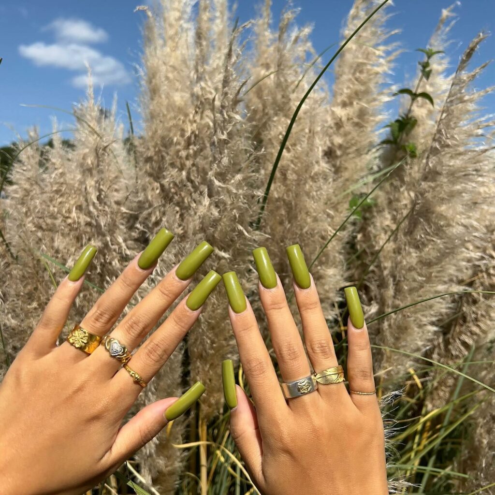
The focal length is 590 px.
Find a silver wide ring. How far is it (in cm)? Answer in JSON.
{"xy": [299, 387], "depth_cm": 33.3}
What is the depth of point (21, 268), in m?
0.43
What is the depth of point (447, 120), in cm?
44.0
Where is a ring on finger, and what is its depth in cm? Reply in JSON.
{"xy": [83, 339], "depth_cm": 35.1}
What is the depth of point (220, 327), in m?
0.43
